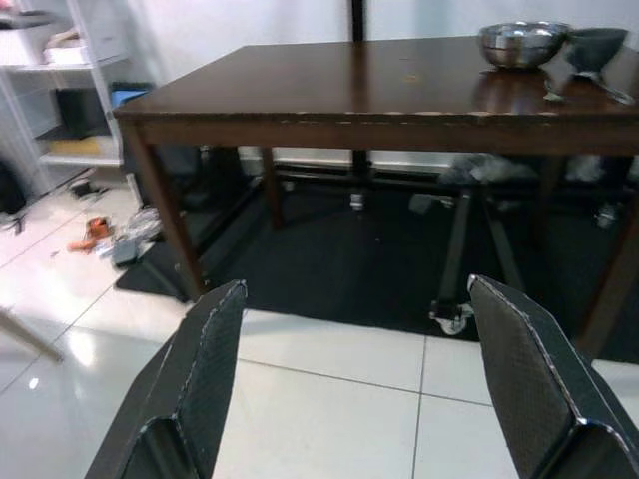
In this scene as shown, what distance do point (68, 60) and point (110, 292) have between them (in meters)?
0.934

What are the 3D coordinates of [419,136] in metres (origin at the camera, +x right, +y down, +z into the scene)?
(0.149, -0.155, 0.627)

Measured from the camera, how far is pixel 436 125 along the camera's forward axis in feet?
1.999

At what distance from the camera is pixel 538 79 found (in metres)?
0.694

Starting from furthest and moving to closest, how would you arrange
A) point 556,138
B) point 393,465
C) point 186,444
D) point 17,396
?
point 17,396
point 393,465
point 556,138
point 186,444

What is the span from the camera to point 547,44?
0.714 metres

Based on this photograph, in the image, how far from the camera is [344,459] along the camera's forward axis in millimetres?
807

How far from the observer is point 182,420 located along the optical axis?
0.223 feet

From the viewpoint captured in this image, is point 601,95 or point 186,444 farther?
point 601,95

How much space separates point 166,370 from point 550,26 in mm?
925

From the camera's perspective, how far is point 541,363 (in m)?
0.075

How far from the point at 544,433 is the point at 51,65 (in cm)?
201.9

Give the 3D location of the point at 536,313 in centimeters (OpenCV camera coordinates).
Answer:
(4.5, 1.6, 8.6)

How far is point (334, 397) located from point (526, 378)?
2.967 feet

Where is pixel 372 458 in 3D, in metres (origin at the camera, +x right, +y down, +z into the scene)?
(0.099, 0.440, 0.804)

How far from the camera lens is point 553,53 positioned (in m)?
0.728

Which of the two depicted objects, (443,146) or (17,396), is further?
(17,396)

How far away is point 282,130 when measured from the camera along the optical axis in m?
0.683

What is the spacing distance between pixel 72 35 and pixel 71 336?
1193 millimetres

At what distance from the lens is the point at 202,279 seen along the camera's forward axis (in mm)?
1003

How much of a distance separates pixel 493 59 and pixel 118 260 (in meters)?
1.280

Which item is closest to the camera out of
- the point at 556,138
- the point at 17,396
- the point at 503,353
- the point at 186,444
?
the point at 186,444

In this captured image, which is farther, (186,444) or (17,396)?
(17,396)
